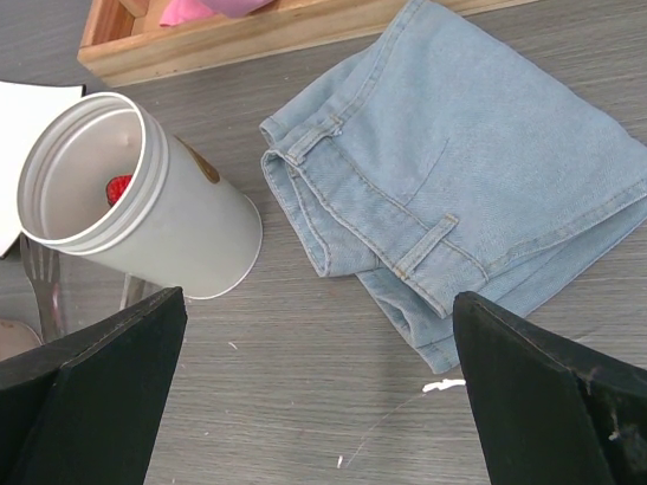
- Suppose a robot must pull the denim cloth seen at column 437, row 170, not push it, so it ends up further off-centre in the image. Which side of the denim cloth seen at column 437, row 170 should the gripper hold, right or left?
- Right
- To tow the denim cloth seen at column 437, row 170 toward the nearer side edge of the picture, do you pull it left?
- No
